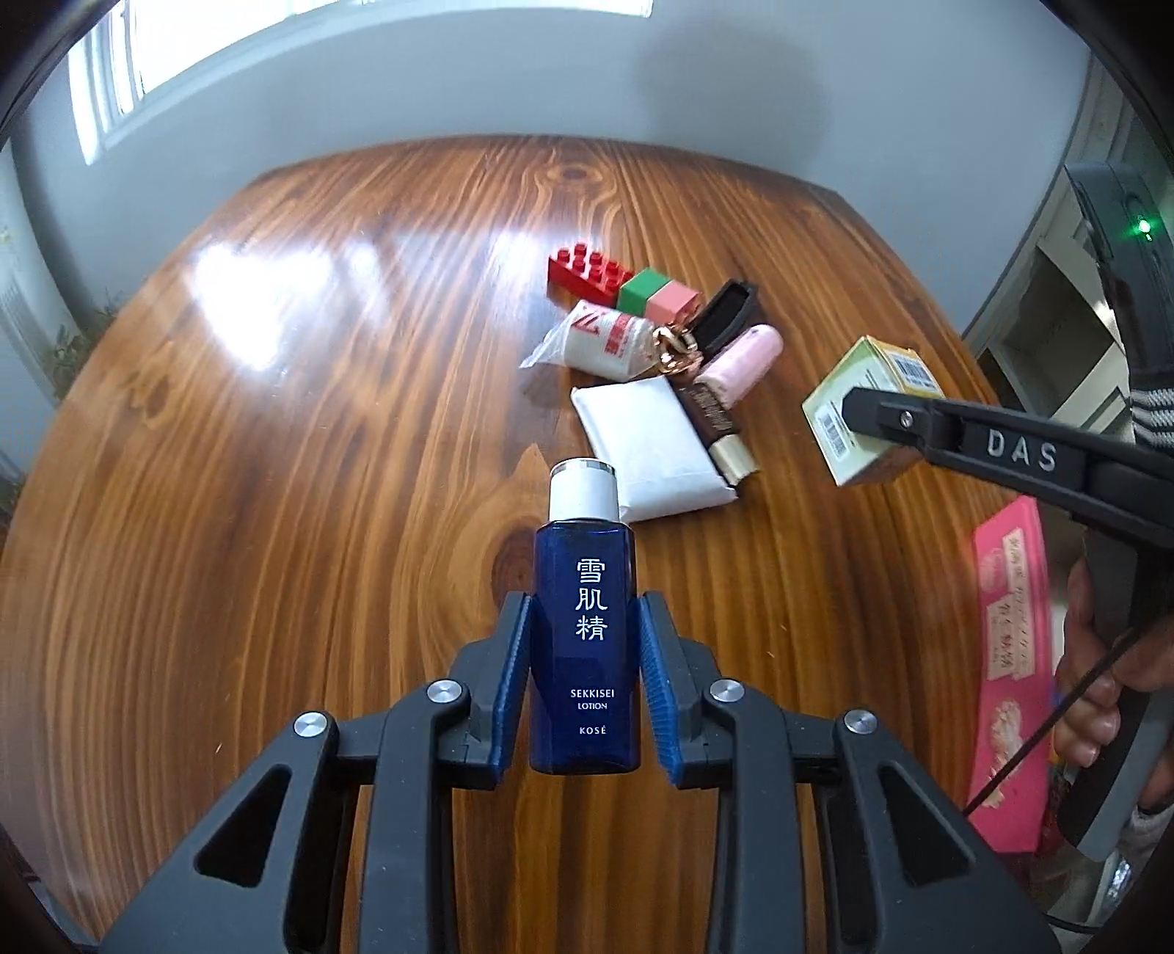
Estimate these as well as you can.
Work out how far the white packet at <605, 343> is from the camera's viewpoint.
22.2 centimeters
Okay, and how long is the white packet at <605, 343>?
5.6 centimeters
